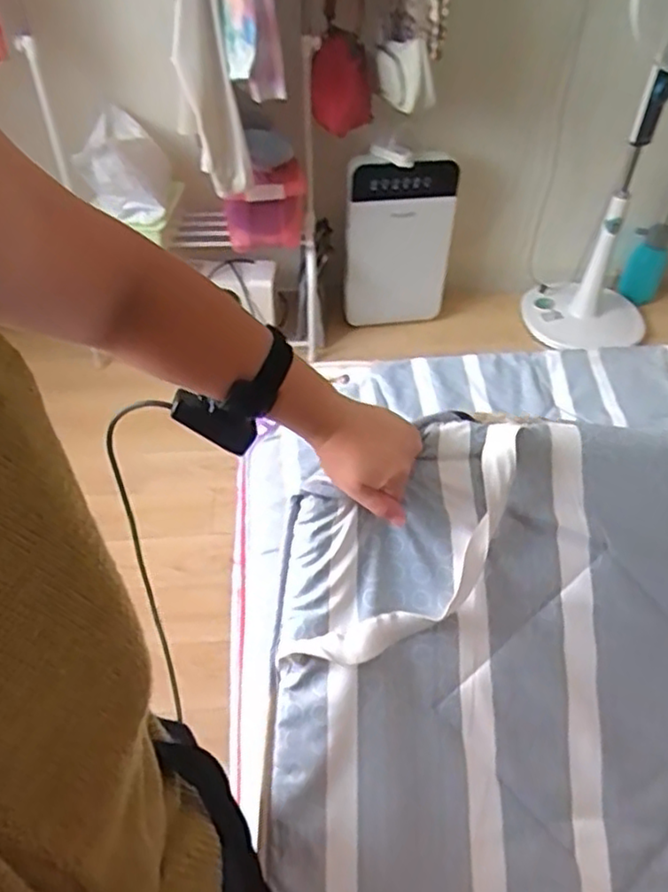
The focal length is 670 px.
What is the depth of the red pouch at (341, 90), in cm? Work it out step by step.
Opposite edges: (338, 29), (338, 137)
Real size ≈ 27.5 cm
Size in pixels = 137 − 29 = 108 px
Distance from the camera = focal length × real size ÷ size in pixels = 670 × 27.5 ÷ 108 = 170.6 cm
